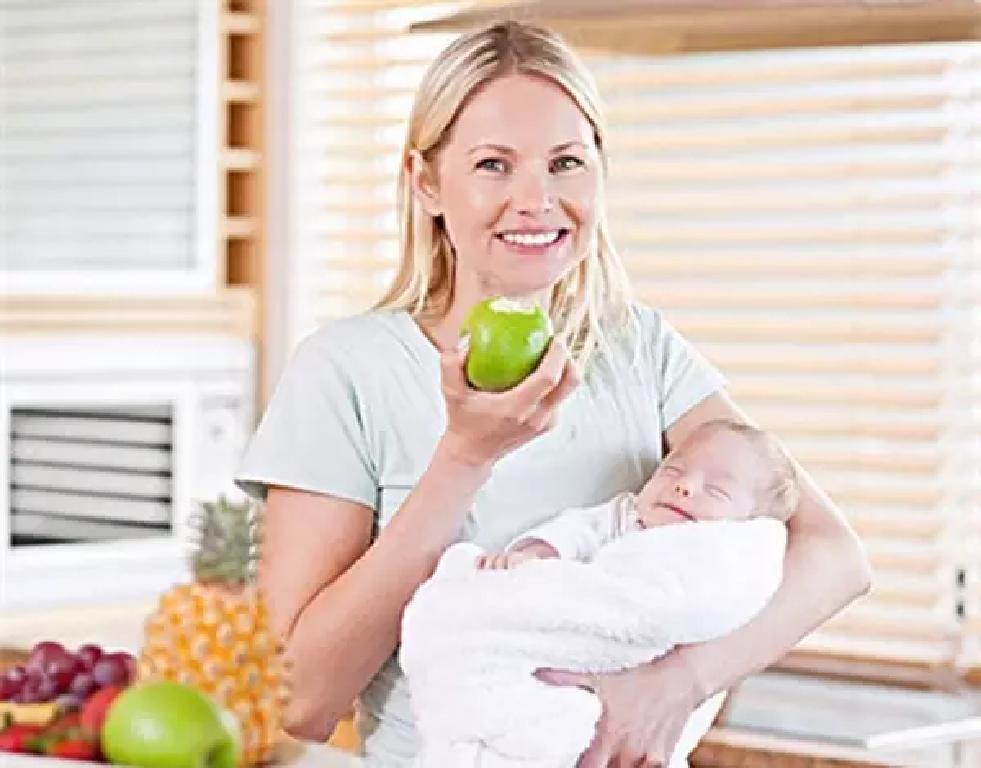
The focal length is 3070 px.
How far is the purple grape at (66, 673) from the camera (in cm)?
198.2
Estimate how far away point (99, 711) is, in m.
1.918
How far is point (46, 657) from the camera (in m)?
1.989
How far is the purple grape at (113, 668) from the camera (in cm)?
198.0
